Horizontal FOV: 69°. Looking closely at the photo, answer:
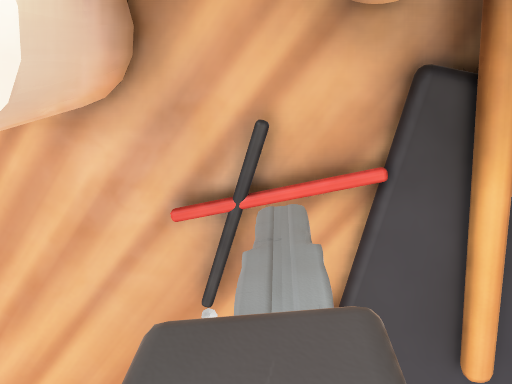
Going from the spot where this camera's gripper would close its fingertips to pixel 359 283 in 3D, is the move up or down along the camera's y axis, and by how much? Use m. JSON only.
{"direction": "down", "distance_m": 0.044}

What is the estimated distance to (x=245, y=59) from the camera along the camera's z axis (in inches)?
8.15

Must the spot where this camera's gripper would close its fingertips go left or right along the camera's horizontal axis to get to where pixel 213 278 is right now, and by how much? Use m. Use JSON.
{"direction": "left", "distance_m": 0.039}

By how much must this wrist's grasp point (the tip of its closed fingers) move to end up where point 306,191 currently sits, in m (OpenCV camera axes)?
(0.017, -0.014, 0.048)

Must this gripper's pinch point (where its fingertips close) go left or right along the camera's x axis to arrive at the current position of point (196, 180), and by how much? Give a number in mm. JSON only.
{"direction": "left", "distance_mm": 49}

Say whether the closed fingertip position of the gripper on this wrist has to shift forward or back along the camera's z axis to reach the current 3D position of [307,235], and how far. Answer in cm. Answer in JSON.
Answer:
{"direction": "back", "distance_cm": 3.1}

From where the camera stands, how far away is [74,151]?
0.232 meters

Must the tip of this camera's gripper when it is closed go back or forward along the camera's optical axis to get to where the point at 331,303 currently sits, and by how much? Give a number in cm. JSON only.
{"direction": "back", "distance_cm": 6.9}

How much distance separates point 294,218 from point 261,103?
9.1 cm

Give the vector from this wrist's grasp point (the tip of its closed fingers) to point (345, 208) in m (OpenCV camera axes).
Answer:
(0.044, -0.003, 0.067)

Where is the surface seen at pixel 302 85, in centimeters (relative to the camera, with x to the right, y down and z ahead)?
(2.6, -6.0, 21.0)

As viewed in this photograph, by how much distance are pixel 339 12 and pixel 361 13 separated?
1.1 centimetres

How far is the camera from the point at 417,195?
215mm

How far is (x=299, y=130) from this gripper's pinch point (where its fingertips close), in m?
0.073

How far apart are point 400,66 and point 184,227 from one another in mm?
161

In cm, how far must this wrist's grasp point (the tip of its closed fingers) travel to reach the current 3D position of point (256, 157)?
5.5

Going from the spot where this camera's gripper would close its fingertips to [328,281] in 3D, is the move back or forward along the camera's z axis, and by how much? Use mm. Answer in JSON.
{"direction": "back", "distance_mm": 60}

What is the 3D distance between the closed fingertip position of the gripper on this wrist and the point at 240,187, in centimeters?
5.6

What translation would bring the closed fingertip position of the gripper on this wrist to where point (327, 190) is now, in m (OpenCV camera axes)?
(0.029, -0.015, 0.047)

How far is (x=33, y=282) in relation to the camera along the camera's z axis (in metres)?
0.269
